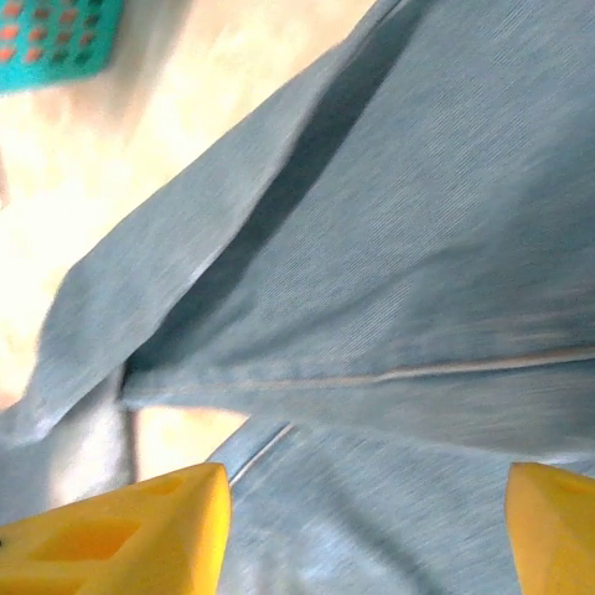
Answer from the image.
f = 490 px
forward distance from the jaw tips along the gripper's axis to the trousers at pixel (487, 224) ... 104 mm.
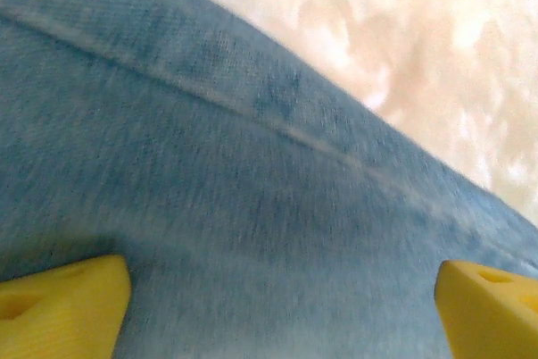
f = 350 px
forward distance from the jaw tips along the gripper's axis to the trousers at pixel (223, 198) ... 19 mm.
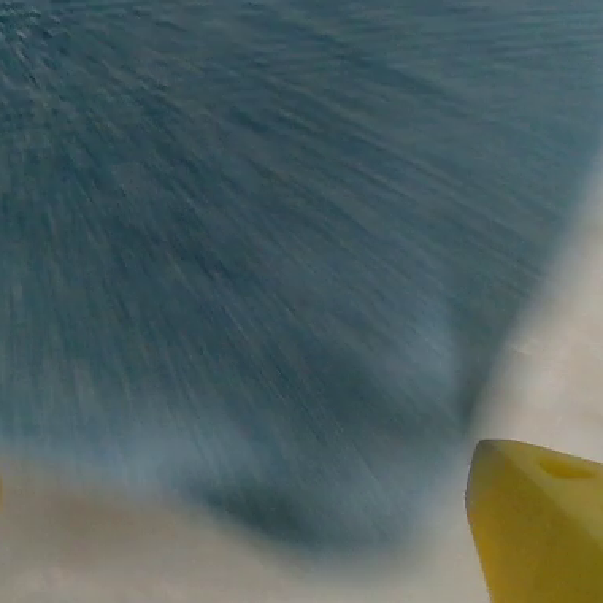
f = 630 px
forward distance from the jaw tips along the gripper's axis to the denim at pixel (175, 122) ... 55 mm.
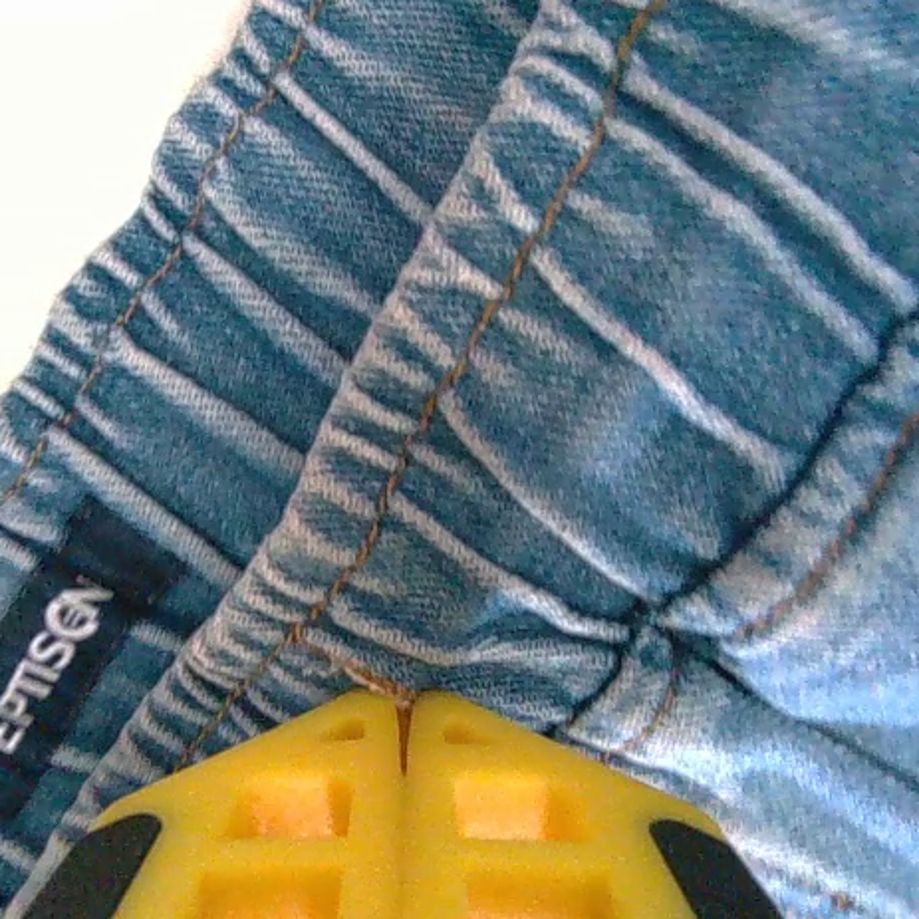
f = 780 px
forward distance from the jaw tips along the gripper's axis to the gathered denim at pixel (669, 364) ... 7 mm.
